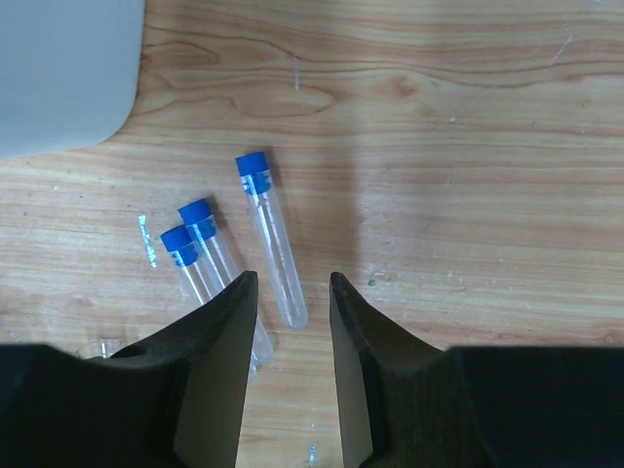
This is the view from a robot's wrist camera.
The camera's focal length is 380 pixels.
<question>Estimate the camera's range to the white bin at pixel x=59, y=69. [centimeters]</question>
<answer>10.8 centimeters.</answer>
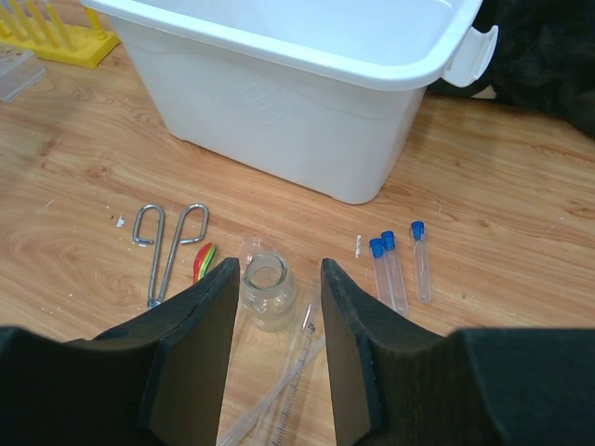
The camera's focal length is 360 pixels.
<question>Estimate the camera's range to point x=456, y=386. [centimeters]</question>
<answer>3.5 centimeters.</answer>
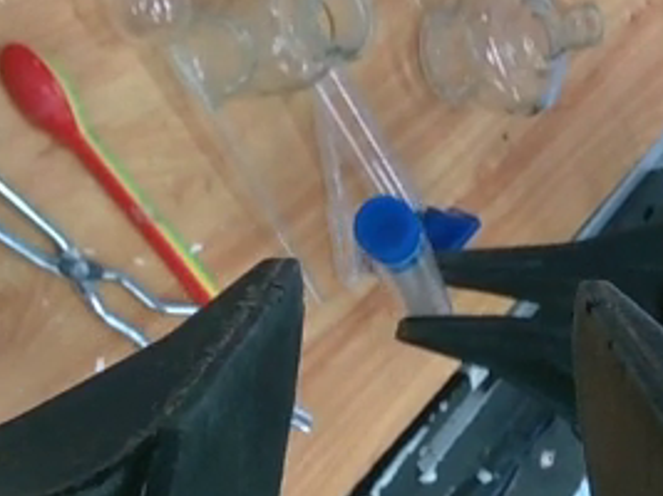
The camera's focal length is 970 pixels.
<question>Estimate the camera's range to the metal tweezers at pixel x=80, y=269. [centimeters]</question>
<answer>36.2 centimeters.</answer>
